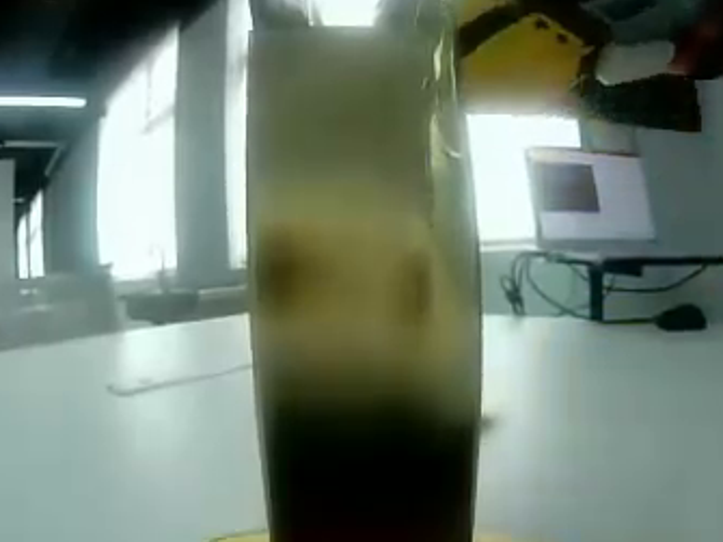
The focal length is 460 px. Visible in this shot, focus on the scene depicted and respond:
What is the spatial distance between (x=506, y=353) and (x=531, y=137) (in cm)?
73.4

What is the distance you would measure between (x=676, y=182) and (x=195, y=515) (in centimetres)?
117.4

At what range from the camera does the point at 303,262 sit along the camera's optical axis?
0.07m

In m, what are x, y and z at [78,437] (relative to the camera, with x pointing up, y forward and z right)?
(-0.121, 0.290, -0.222)

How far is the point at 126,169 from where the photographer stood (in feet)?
11.40

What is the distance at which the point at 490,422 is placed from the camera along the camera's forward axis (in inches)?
12.13

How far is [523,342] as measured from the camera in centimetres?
63.2

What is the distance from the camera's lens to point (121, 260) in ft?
11.30

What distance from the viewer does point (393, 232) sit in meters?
0.07

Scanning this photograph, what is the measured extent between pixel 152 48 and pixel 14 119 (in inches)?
70.51

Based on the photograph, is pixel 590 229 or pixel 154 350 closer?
pixel 154 350

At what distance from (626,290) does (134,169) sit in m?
3.56

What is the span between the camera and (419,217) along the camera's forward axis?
7.3 centimetres

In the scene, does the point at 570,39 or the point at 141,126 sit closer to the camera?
the point at 570,39

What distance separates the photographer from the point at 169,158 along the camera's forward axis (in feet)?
9.63

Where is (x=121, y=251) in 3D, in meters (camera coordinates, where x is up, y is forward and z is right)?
(0.220, 3.434, -1.976)

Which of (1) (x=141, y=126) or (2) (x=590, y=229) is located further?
(1) (x=141, y=126)

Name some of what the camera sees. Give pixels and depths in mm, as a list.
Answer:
- upright mask box (361, 357): 72 mm
